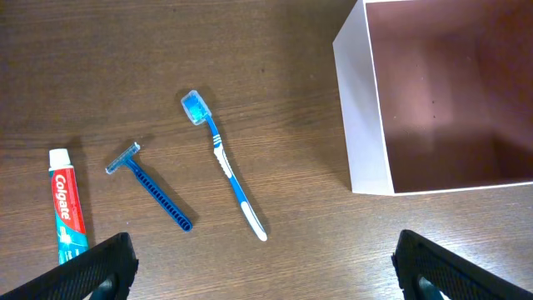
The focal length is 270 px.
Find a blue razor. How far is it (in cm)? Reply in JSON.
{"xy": [150, 183], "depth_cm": 30.2}
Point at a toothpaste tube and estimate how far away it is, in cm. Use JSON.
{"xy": [67, 207], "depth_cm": 28.5}
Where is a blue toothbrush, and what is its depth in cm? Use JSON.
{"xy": [225, 162], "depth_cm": 30.8}
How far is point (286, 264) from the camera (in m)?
0.306
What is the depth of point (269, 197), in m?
0.314
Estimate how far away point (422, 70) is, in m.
0.346
